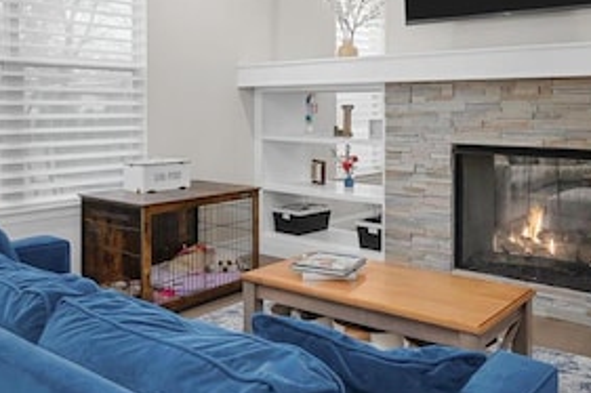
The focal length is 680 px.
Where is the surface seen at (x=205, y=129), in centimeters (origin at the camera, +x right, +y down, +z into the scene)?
(-63, -48, 473)

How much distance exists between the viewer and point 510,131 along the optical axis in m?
3.76

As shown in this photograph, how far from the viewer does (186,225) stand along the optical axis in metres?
4.41

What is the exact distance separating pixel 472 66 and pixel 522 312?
1.59m

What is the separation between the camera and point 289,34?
5.22 metres

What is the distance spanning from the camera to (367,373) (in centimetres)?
127

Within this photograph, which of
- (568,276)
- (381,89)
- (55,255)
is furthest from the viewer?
(381,89)

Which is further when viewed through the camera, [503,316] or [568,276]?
[568,276]

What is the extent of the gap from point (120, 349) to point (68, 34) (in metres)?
3.13

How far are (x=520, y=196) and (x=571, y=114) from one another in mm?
607

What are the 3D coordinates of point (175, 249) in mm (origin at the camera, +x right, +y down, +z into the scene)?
(-753, 317, 4314)

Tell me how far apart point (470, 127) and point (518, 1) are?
74cm

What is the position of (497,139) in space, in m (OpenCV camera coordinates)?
(1.12, -0.33, 3.81)

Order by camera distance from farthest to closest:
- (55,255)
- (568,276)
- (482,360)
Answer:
(568,276), (55,255), (482,360)

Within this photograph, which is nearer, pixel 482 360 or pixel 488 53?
pixel 482 360

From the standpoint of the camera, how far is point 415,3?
13.2ft

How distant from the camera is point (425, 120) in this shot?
13.4 feet

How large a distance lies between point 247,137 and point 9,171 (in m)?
1.84

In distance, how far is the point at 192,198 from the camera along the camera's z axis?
3881mm

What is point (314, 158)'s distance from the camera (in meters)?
5.34

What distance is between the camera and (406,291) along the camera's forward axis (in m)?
2.65

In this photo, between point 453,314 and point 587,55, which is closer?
point 453,314

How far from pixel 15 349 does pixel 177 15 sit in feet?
11.8
